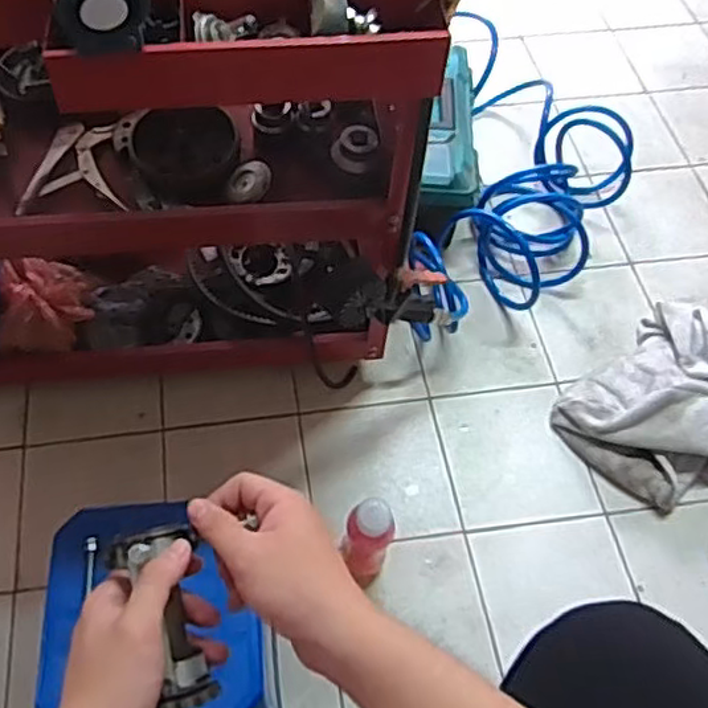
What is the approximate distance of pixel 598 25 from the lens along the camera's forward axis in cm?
169.9

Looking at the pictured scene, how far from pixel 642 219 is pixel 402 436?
0.626 metres

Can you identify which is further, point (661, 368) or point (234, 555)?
point (661, 368)

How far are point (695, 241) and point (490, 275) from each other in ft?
1.302

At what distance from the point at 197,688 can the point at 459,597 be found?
0.644 meters

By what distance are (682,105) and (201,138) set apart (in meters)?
1.105

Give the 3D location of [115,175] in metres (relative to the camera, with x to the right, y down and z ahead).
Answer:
(-0.296, -0.222, 0.924)

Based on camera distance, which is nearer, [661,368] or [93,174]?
[93,174]

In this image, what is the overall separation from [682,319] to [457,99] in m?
0.504

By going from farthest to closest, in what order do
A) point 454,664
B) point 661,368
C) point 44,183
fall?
point 661,368 → point 44,183 → point 454,664

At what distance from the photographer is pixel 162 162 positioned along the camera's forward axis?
3.091 ft

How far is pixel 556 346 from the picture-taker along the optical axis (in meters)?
1.309

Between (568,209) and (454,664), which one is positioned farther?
(568,209)

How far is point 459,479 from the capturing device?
1174mm

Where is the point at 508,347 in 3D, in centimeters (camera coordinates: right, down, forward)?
(24.2, -1.9, 129.6)

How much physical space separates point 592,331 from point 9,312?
0.904 meters

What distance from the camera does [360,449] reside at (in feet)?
3.935

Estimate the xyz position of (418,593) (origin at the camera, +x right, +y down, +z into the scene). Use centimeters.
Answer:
(7.9, 30.8, 110.4)

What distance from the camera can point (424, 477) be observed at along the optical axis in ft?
3.867

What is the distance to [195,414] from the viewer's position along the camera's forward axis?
3.911 feet

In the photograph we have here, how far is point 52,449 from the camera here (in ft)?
3.739

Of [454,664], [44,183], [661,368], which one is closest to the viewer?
[454,664]

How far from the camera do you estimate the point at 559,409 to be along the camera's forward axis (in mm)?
1219
